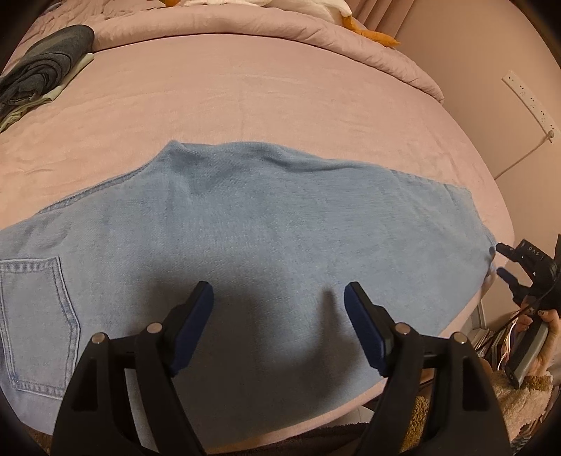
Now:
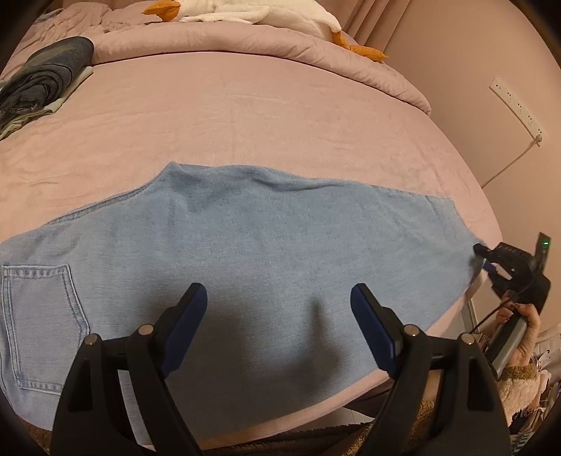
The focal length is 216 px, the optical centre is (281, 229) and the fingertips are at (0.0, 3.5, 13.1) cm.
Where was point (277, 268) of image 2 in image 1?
[292, 260]
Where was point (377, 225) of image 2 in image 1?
[399, 212]
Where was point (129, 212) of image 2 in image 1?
[123, 197]
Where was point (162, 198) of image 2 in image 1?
[161, 180]
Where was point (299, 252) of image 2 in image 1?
[316, 241]
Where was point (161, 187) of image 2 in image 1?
[160, 167]
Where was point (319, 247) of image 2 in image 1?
[338, 236]
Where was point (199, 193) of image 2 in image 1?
[202, 173]
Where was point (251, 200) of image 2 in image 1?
[263, 182]
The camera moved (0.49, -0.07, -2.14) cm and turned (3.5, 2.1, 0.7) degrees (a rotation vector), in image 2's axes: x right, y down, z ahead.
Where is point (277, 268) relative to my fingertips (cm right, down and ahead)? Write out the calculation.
Match in image 1: (292, 260)
Lens distortion: small
Without the rotation = (292, 260) rotated by (-3.5, -2.1, -0.7) degrees = (285, 273)
Disparity in x = 285 − 277 = 8 px, too small to triangulate
Depth by eye ≈ 16.3 cm
Right of the camera = (x − centre x) × depth / focal length = (277 − 281) × 16.3 / 216 = -0.3 cm
Down from the camera = (y − centre y) × depth / focal length = (268 − 229) × 16.3 / 216 = 2.9 cm
Offset = (right, down, depth) − fingertips = (-0.3, 2.9, 16.3) − (0.0, 3.5, 13.1) = (-0.3, -0.6, 3.2) cm
Between the fingers? no
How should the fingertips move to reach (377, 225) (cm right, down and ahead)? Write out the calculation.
Match in image 1: (399, 212)
Lens distortion: too large to triangulate
Depth by eye ≈ 22.0 cm
Right of the camera ≈ 10.6 cm
Down from the camera ≈ -0.5 cm
Offset = (right, down, depth) − fingertips = (10.6, -0.5, 22.0) − (0.0, 3.5, 13.1) = (10.6, -4.0, 8.9) cm
Between the fingers? no
